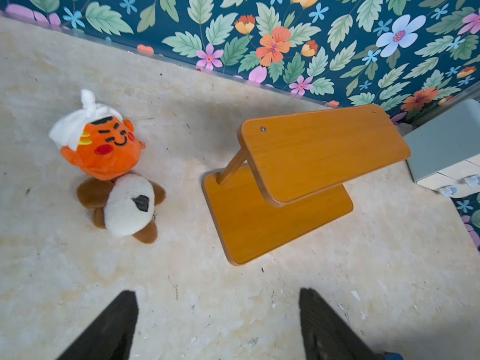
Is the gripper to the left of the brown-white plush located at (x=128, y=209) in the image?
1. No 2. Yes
1
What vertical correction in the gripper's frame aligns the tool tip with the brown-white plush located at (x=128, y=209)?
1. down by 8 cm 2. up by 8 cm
1
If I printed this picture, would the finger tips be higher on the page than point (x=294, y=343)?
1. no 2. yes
2
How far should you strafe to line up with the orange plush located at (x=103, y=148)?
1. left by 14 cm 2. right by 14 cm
1
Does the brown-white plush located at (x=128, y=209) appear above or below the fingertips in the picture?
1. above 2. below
1
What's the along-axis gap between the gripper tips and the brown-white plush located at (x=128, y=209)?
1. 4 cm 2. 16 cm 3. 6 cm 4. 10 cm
2
